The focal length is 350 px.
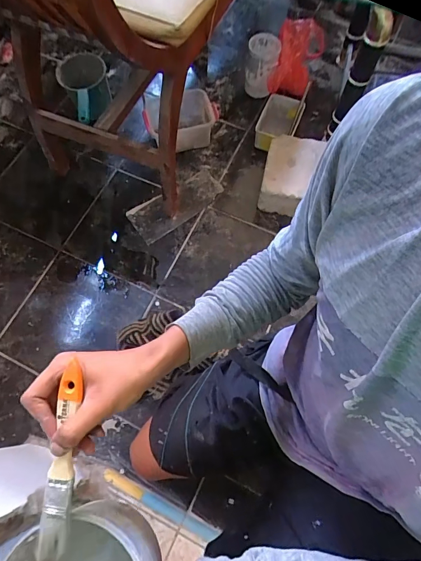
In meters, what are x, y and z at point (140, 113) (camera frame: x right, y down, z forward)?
(-0.214, -0.507, 1.079)

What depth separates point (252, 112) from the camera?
107.0cm

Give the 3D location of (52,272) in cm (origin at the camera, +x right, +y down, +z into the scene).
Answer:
(-42.7, -2.0, 95.5)

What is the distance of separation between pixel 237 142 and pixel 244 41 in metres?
0.35

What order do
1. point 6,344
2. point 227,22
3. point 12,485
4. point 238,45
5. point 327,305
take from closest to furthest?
1. point 327,305
2. point 12,485
3. point 6,344
4. point 227,22
5. point 238,45

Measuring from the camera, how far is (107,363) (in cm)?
34.4

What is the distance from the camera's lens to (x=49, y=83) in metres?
1.28

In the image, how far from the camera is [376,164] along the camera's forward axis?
0.772 ft

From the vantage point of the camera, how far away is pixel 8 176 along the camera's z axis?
107.9 cm

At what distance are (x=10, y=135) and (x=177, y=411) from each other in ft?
3.35

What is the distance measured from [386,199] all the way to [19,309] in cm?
94.0

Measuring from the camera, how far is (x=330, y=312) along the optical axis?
0.972 feet

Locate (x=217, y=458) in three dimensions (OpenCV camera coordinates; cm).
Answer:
(1.2, 29.9, 59.5)

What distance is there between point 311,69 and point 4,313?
43.14 inches

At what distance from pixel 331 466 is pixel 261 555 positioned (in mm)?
169

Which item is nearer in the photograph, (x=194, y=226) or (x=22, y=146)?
(x=194, y=226)

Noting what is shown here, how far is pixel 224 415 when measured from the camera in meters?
0.59

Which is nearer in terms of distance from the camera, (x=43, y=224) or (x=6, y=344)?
(x=6, y=344)

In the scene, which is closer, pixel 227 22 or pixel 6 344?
pixel 6 344

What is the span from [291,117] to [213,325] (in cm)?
87.8

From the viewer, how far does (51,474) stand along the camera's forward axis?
12.54 inches

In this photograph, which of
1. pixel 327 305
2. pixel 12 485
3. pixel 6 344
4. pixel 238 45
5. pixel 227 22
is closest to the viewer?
pixel 327 305

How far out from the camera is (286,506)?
0.50 m
